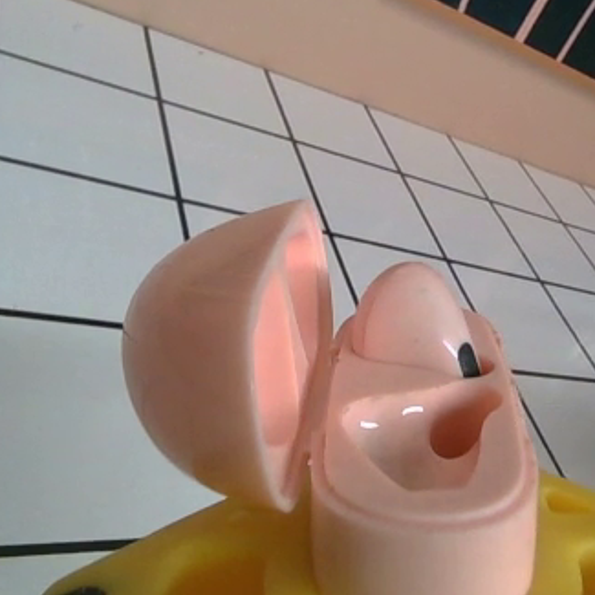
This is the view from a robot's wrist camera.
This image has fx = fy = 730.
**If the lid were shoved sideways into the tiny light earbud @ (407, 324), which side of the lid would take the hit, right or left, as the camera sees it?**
right

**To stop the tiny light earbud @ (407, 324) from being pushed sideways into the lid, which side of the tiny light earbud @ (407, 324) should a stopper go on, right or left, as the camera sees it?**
left

